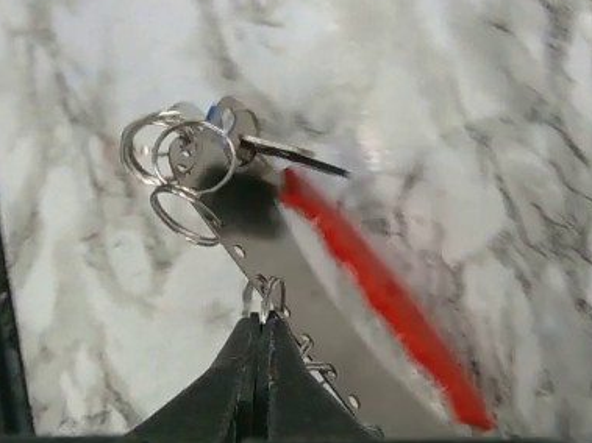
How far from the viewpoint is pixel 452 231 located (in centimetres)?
23.4

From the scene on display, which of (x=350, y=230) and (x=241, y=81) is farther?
(x=241, y=81)

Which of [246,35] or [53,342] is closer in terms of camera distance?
[246,35]

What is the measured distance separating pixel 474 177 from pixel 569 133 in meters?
0.035

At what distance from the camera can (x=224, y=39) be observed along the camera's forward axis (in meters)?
0.282

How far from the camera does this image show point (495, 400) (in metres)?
0.225

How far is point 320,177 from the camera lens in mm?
259

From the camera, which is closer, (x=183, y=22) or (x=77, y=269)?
(x=183, y=22)

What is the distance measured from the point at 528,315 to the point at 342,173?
0.298ft

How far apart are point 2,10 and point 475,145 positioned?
0.921 ft

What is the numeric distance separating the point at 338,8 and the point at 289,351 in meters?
0.179

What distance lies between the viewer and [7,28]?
35.1 cm

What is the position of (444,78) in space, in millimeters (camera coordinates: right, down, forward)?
(56, -54, 236)

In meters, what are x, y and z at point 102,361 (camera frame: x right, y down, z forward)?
(-0.102, 0.073, 0.316)

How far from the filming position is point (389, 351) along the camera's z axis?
0.244 meters

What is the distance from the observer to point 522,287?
22.2 centimetres

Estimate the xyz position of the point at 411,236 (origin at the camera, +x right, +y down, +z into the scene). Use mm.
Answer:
(45, 6, 241)

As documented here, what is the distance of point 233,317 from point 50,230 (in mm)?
125

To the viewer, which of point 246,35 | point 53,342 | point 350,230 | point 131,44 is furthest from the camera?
point 53,342

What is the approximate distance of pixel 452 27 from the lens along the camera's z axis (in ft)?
0.770

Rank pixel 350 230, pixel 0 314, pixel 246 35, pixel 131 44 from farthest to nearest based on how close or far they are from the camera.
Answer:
pixel 0 314 → pixel 131 44 → pixel 246 35 → pixel 350 230

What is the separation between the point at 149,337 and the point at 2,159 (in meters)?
0.143

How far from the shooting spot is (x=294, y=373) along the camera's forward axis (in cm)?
10.6
